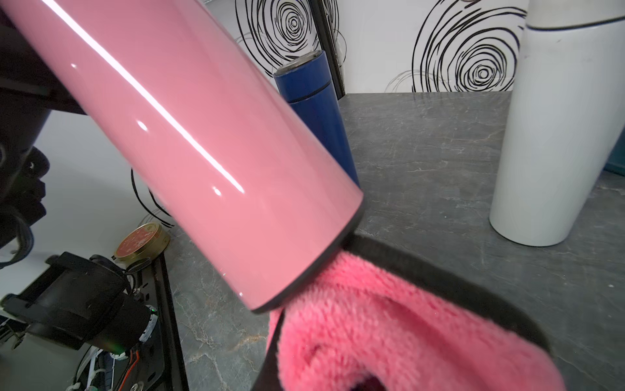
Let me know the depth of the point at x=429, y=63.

55.9 centimetres

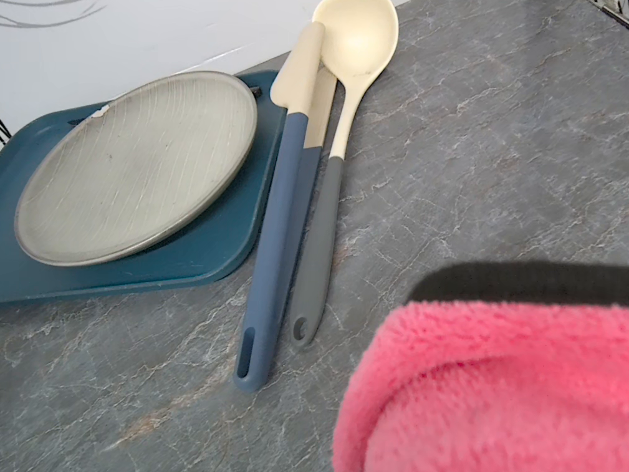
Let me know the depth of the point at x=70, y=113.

50.7 centimetres

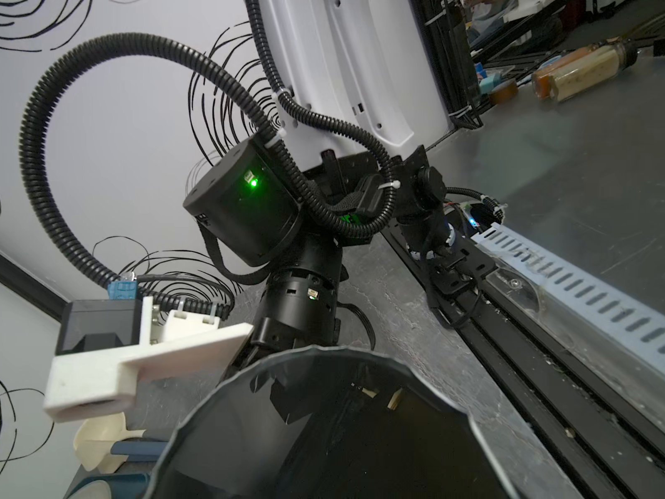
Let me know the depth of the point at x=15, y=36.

46.8 centimetres

